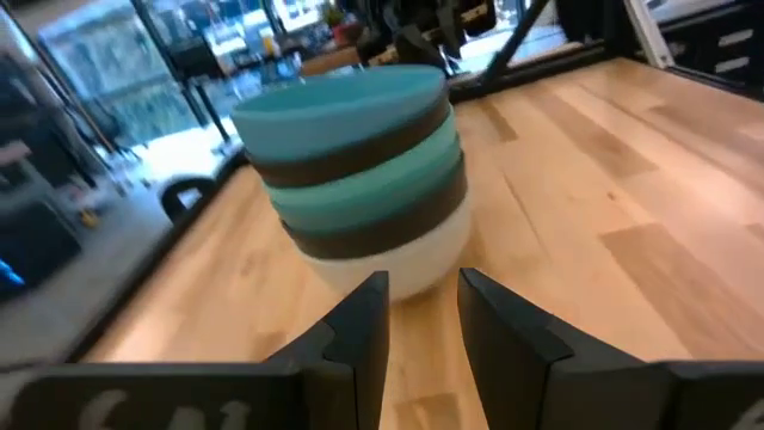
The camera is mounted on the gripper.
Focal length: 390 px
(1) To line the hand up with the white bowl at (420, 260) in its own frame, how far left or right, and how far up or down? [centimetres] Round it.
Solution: Move 1 cm to the right and 6 cm down.
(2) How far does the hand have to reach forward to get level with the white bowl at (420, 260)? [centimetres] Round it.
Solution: About 15 cm along the axis.
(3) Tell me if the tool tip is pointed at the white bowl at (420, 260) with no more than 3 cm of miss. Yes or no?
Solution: No.
